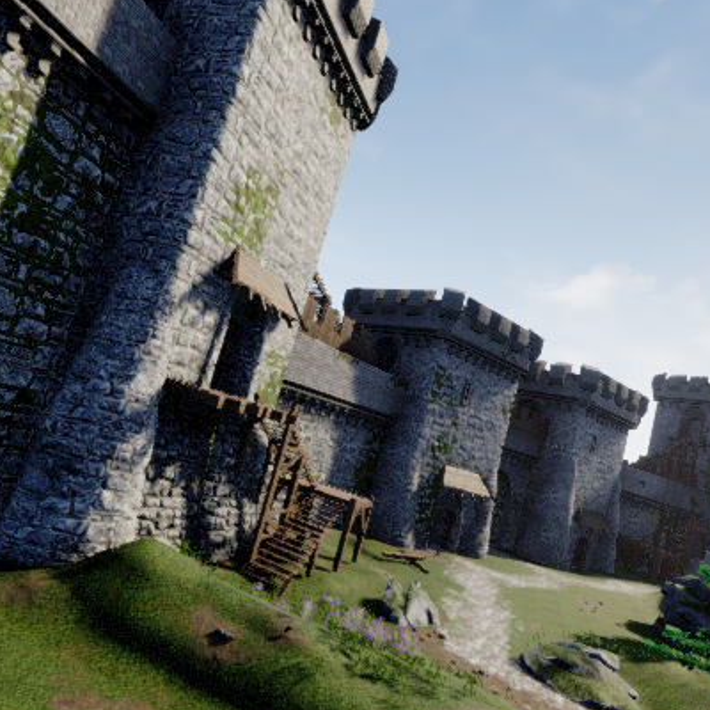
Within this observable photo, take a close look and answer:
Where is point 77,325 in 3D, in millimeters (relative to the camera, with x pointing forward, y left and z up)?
(16881, 8678, 929)

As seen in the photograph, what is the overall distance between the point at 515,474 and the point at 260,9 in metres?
44.3

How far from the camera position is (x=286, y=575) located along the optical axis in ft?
69.6

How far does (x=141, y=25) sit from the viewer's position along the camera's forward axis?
1609 cm

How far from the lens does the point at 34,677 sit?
1117cm

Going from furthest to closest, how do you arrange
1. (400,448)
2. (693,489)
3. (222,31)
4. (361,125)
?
1. (693,489)
2. (400,448)
3. (361,125)
4. (222,31)

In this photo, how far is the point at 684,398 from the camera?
73423 mm

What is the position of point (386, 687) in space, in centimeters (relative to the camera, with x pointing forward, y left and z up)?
(1388, -65, -782)

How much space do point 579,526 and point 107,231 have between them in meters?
47.5

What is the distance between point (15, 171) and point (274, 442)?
14.8 metres

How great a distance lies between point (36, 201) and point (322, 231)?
514 inches

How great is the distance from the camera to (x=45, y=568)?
46.7ft

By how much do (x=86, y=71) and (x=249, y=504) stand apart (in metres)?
16.9

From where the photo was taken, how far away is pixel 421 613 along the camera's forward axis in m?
23.1

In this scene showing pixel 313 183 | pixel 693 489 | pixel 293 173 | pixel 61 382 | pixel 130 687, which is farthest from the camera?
pixel 693 489

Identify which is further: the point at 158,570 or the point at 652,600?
the point at 652,600

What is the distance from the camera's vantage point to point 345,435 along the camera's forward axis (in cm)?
3537

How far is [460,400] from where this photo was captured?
40.9 metres

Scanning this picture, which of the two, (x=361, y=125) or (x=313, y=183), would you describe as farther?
(x=361, y=125)

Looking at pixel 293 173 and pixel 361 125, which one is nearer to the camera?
pixel 293 173

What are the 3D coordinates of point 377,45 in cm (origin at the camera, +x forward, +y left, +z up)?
(2406, -87, 1335)

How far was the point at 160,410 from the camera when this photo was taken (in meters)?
16.9

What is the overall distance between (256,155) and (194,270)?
4.89m
